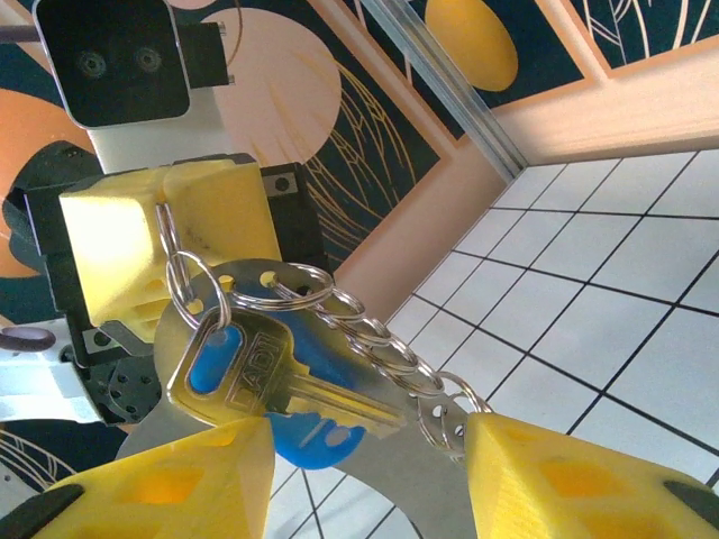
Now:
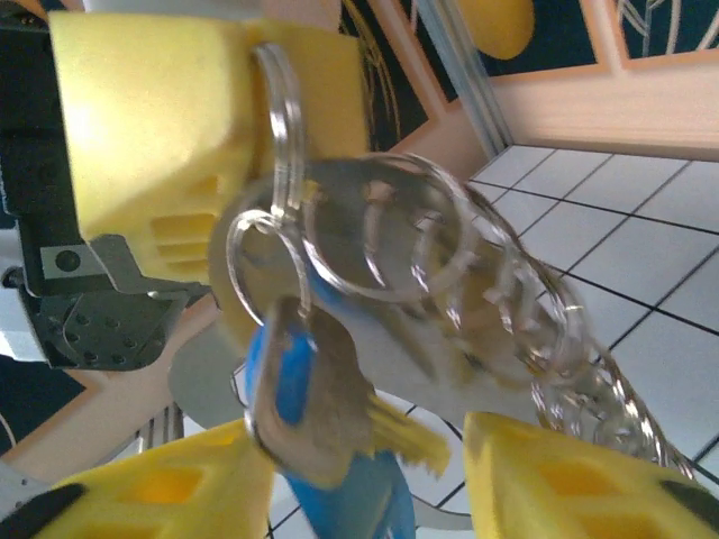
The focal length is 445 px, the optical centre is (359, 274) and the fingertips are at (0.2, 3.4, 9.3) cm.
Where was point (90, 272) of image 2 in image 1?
[115, 345]
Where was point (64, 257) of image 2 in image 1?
[99, 336]
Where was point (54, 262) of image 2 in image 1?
[93, 340]
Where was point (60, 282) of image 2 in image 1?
[99, 354]
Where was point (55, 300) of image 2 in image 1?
[100, 368]
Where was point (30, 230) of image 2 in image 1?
[74, 319]
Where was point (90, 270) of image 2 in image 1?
[114, 343]
